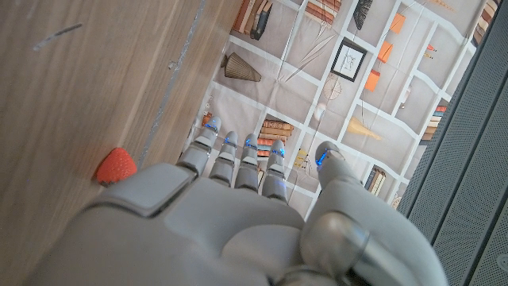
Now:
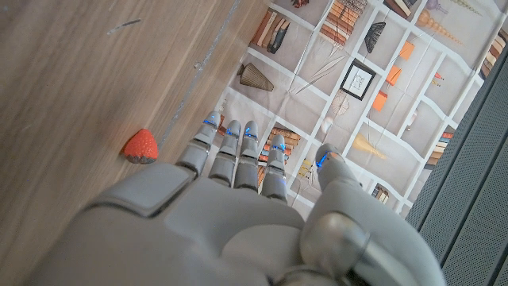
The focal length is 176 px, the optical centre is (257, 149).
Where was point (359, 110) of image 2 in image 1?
[352, 93]
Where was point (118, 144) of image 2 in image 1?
[88, 170]
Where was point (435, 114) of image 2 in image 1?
[428, 88]
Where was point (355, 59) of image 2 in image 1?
[344, 38]
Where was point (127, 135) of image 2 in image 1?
[97, 159]
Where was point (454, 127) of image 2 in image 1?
[447, 100]
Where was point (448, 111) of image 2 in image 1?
[441, 84]
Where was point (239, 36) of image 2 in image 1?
[218, 23]
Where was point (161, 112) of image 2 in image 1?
[136, 124]
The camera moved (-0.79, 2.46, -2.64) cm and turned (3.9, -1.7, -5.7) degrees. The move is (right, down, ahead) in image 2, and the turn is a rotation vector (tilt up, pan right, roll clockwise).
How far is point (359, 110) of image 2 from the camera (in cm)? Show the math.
Match in image 1: (352, 93)
Lens distortion: small
With the camera's turn undone = (352, 93) rotated by (-3.9, 1.7, 5.7) degrees = (362, 115)
Disparity in y = 115 - 110 = 5 px, too small to triangulate
Estimated depth ≈ 65.6 cm
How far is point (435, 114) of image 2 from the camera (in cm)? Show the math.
Match in image 1: (428, 88)
Lens distortion: small
With the camera's turn undone = (428, 88) rotated by (-3.9, 1.7, 5.7) degrees = (440, 117)
Disparity in x = 440 - 435 = 5 px, too small to triangulate
Estimated depth ≈ 67.6 cm
